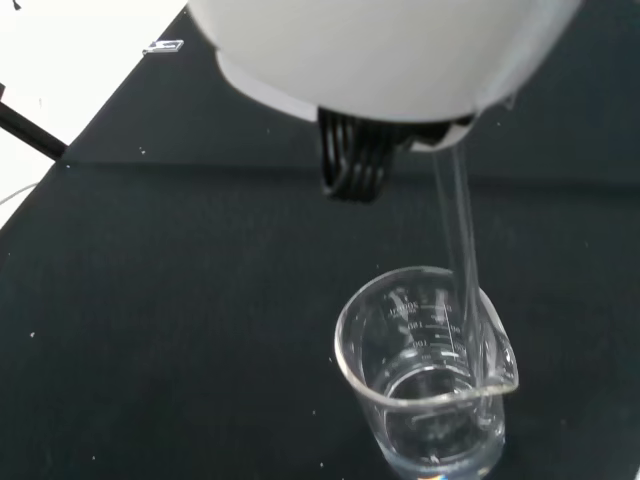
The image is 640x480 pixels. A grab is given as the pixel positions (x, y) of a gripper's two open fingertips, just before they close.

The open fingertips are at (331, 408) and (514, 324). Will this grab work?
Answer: Yes

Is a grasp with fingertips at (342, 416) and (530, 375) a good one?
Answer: Yes

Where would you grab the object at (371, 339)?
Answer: [[326, 387], [527, 344]]

